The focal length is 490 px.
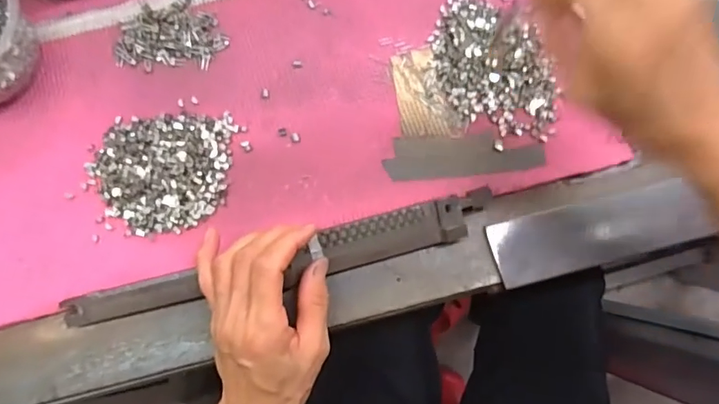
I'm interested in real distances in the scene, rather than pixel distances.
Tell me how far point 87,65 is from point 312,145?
194 mm

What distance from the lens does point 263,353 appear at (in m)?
0.293

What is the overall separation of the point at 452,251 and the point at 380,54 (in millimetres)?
170

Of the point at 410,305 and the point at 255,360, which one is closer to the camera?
the point at 255,360

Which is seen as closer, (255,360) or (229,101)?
(255,360)

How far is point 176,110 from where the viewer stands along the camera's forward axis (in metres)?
0.386

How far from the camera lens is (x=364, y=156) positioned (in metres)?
0.379

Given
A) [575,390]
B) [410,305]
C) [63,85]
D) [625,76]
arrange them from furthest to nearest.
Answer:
[575,390]
[63,85]
[410,305]
[625,76]

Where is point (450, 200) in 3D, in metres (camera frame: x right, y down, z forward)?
(0.067, -0.001, 0.358)

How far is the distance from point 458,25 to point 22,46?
0.334 m

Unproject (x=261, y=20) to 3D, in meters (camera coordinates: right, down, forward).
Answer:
(-0.081, -0.150, 0.410)

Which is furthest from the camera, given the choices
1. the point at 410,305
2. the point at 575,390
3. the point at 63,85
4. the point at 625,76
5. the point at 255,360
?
the point at 575,390

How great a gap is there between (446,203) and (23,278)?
1.008ft

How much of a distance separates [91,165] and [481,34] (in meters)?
0.319

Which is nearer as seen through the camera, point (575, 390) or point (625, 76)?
point (625, 76)

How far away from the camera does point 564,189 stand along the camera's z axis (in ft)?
1.251

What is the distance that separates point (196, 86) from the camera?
1.296 feet

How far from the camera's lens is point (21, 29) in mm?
374

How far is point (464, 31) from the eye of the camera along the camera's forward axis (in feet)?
1.301

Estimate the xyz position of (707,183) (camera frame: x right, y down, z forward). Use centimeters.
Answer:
(18.5, -1.0, 25.5)

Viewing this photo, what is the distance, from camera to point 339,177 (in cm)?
37.5

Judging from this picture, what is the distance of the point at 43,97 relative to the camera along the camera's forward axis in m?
0.397

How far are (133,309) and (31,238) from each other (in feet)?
0.311
